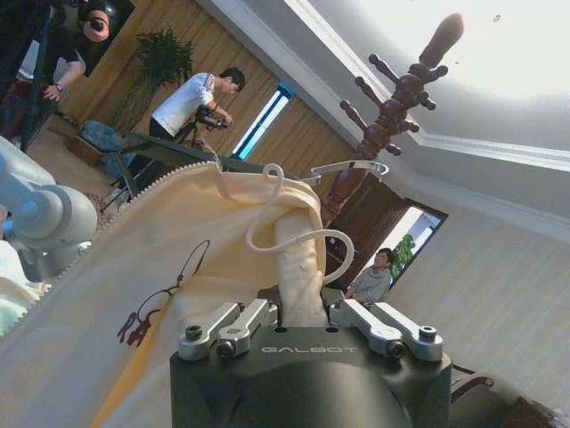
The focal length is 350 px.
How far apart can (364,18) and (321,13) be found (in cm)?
56.0

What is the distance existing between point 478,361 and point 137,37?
5.35 m

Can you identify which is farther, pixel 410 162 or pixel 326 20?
pixel 410 162

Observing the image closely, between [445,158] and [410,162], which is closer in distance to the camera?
[445,158]

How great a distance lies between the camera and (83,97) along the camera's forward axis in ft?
14.35

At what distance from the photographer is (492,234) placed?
3.98m

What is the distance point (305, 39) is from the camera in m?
3.73

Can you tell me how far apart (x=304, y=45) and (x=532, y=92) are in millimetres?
2361

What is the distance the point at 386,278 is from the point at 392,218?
151.2 centimetres

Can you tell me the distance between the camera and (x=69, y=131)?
13.999ft

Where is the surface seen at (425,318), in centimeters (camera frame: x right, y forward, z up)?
(168.9, 405.0, -119.5)

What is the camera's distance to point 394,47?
2.98 meters

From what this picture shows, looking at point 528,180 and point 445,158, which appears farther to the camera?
point 445,158

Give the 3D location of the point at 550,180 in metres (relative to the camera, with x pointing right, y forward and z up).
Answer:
(2.302, 2.937, 0.307)

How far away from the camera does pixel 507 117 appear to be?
9.178 ft

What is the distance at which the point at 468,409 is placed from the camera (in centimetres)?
273.3

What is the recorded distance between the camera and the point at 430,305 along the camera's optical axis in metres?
4.10
